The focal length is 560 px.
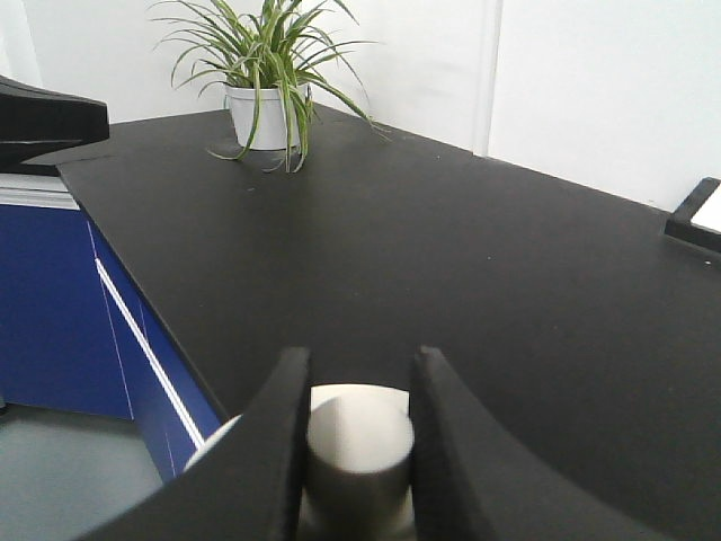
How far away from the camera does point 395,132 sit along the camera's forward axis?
52.26 inches

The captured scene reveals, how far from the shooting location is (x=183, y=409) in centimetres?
78.2

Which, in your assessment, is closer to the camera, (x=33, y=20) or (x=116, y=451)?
(x=33, y=20)

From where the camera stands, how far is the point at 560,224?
32.37 inches

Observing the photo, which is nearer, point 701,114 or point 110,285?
point 701,114

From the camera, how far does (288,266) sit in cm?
70.9

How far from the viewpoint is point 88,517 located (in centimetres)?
124.6

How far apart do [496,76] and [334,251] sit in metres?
0.570

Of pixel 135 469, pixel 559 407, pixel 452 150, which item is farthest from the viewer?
pixel 135 469

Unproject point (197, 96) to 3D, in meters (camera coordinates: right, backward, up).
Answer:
(-0.403, -1.408, 0.398)

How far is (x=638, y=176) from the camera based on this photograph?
2.938 feet

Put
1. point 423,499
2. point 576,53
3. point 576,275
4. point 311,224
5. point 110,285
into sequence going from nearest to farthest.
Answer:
point 423,499
point 576,275
point 311,224
point 576,53
point 110,285

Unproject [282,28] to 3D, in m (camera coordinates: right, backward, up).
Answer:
(-0.145, -1.080, 0.437)

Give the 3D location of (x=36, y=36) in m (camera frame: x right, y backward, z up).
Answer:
(-0.724, -1.259, 0.491)

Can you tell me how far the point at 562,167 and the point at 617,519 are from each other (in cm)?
101.1

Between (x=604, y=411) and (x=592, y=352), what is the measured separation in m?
0.086

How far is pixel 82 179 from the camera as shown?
1029 millimetres

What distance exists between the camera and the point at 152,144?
1242 millimetres

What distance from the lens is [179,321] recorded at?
0.597 m

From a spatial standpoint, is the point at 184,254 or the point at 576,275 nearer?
the point at 576,275

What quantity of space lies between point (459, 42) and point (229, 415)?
36.85 inches

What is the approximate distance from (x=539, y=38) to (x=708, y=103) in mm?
315

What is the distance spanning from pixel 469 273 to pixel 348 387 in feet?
1.943
